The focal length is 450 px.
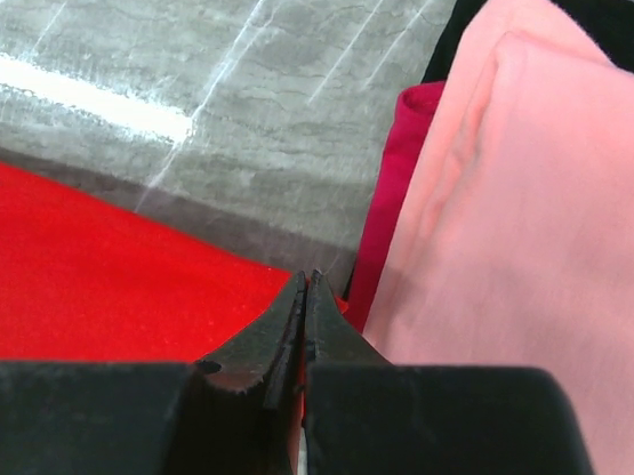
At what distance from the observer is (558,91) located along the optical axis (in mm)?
147

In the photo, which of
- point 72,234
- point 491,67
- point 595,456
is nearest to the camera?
point 491,67

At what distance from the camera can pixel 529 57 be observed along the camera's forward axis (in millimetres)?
144

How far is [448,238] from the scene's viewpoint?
159 mm

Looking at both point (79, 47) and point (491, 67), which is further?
point (79, 47)

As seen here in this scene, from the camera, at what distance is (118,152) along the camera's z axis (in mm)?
215

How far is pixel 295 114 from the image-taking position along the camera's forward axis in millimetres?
215

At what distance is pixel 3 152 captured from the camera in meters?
0.21

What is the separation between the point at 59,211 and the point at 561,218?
0.21 meters

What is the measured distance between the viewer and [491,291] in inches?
6.55

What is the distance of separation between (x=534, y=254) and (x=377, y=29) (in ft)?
0.41

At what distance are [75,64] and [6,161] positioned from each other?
57 mm

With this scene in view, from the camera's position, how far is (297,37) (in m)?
0.21

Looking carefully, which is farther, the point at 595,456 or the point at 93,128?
the point at 93,128

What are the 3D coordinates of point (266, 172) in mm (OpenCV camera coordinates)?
(-24, -32, 220)

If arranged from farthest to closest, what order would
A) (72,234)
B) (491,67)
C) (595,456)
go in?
(72,234) → (595,456) → (491,67)

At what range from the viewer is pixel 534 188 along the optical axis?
15.5cm

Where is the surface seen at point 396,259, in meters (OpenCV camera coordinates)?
(0.033, 0.009, 0.183)

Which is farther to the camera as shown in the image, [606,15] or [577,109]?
[606,15]

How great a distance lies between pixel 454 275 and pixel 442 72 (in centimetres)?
10.3

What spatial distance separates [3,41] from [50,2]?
0.092 ft

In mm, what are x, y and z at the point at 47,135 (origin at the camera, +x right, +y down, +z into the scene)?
(-127, -48, 212)
